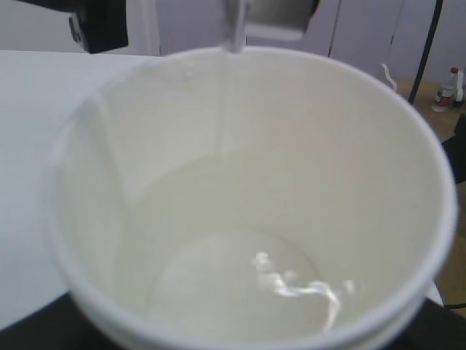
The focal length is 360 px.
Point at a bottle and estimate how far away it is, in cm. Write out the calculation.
Pixel: (447, 89)
Opposite edges: (437, 111), (456, 68)
Size in the image = √((456 - 437)² + (111 - 68)²) = 47 px
True size ≈ 19.7 cm
Depth = focal length × true size / size in the image = 360 × 19.7 / 47 = 150.9 cm
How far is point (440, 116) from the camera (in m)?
1.404
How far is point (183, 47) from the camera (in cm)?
135.6
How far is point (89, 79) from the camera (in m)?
0.467
